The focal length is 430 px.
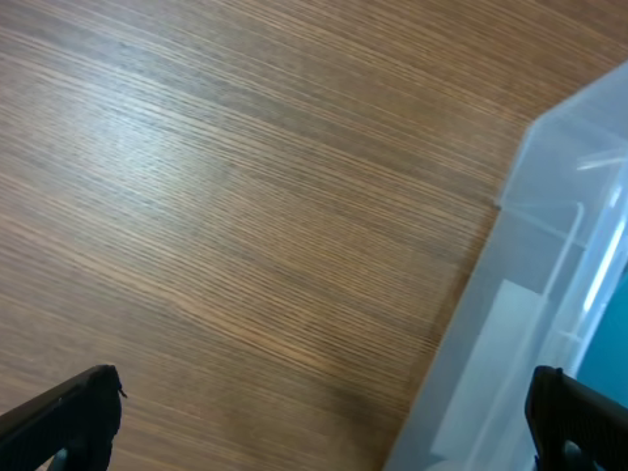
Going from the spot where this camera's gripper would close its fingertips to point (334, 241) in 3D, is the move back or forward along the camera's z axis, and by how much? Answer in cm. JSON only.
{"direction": "forward", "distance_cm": 17.9}

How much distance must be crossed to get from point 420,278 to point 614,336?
0.406ft

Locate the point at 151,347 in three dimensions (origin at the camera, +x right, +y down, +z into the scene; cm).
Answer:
(-10.2, 7.0, 26.9)

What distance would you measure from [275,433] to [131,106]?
22.6cm

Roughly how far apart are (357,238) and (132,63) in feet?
0.584

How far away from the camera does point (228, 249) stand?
27.1 cm

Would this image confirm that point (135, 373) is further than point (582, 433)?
Yes

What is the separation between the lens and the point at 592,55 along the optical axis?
0.919ft

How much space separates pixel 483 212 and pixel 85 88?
0.265 meters

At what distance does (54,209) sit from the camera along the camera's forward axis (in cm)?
26.5

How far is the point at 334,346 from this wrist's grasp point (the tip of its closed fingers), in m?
0.184

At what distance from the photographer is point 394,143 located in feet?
0.901

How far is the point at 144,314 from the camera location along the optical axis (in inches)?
10.58

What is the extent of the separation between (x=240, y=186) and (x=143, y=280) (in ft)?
0.277

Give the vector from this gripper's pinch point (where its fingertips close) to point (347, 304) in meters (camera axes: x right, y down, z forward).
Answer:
(0.020, 0.011, 0.180)

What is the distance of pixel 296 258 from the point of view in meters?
0.273

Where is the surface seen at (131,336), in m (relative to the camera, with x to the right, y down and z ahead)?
(-0.114, 0.064, 0.269)

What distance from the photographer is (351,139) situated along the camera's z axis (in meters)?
0.273

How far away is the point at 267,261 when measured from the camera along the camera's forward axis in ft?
0.893

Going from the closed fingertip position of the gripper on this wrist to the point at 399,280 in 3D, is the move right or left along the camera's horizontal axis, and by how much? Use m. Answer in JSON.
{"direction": "right", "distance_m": 0.054}

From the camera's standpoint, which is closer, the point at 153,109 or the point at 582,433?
the point at 582,433

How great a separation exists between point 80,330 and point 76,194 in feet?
0.277

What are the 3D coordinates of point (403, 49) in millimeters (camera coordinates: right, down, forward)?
(58, -121, 274)

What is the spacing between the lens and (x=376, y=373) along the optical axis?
277 mm

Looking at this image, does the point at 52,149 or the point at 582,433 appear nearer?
the point at 582,433
